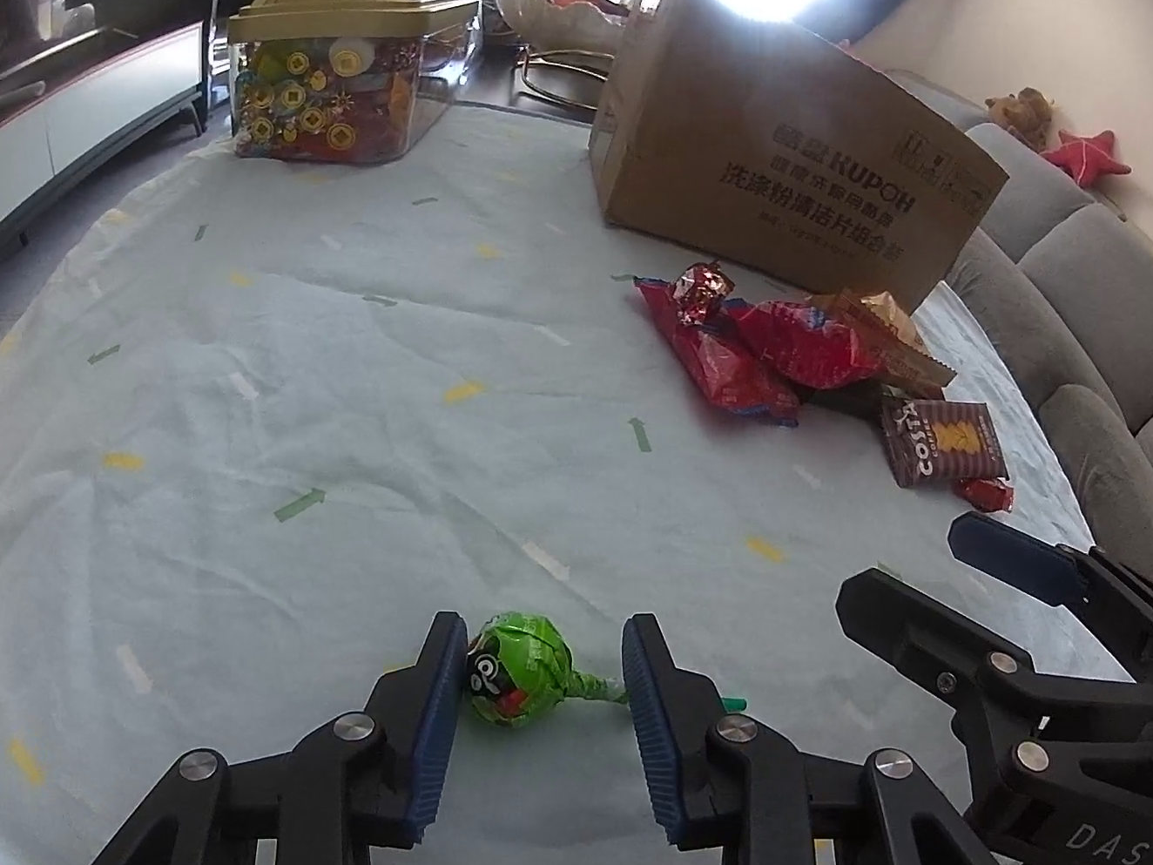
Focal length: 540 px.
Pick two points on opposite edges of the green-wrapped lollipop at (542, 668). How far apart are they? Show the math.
Actual span ≈ 2.0 cm
Endpoints: (532, 614), (550, 710)
Span in pixels = √((550 - 532)² + (710 - 614)²) = 98 px
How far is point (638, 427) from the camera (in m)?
0.19
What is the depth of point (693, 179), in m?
0.24
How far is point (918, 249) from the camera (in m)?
0.25
